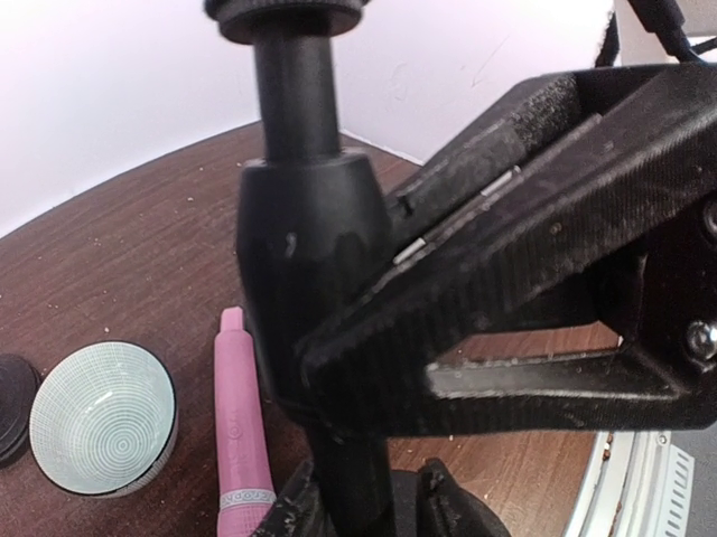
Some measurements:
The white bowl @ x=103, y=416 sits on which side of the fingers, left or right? Left
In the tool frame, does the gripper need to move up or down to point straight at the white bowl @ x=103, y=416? Down
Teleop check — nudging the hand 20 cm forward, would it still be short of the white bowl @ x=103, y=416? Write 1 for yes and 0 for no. 0
